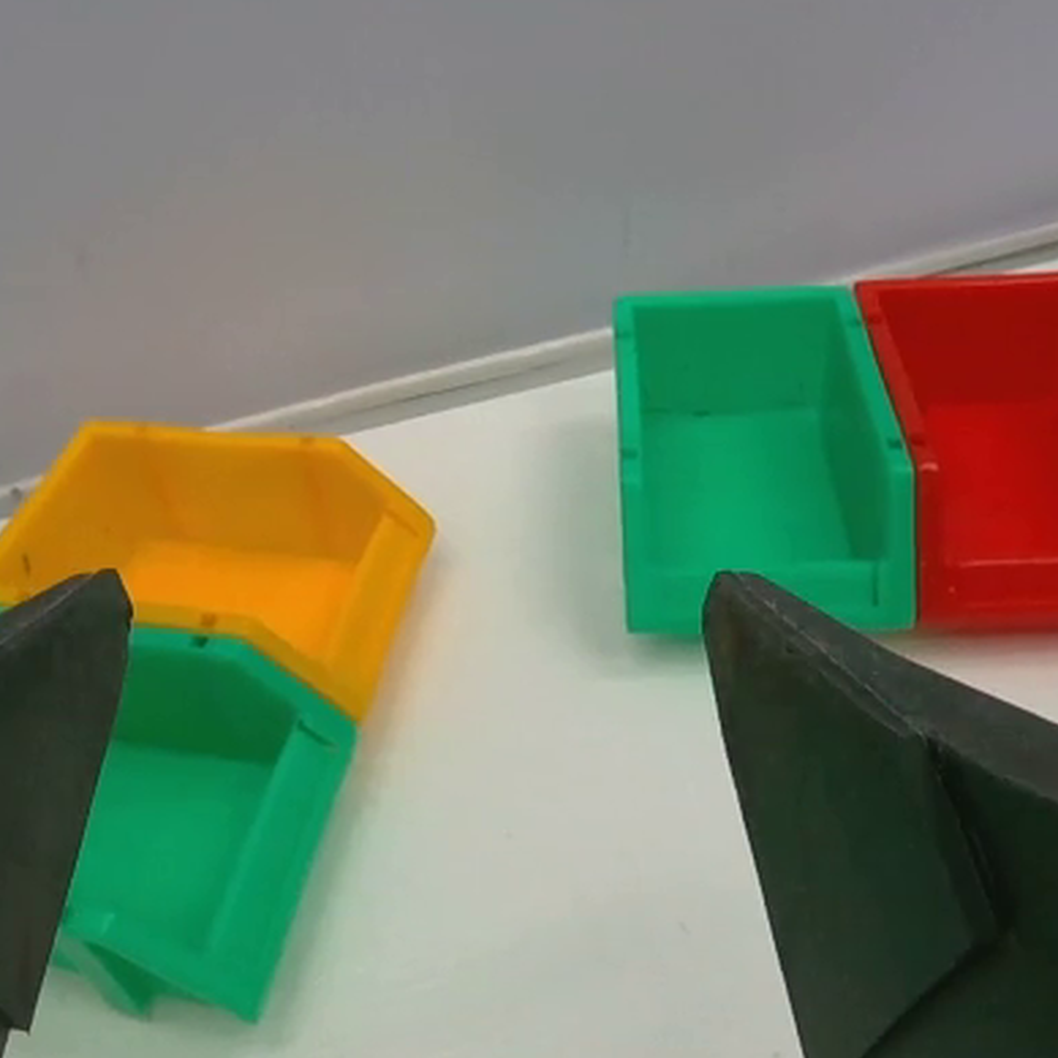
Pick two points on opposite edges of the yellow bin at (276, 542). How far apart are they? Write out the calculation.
Actual size: about 18.1 cm
Edge pixels: (39, 486), (406, 596)
Size in the image = sqrt((406 - 39)^2 + (596 - 486)^2) = 383 px
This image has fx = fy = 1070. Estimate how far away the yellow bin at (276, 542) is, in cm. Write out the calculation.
Distance = focal length * actual size / size in the image = 1070 * 18.1 / 383 = 50.6 cm
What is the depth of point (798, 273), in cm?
68.4
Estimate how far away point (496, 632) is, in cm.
50.3
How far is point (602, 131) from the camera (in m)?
0.590
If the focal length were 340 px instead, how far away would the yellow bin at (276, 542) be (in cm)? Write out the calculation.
Distance = focal length * actual size / size in the image = 340 * 18.1 / 383 = 16.1 cm
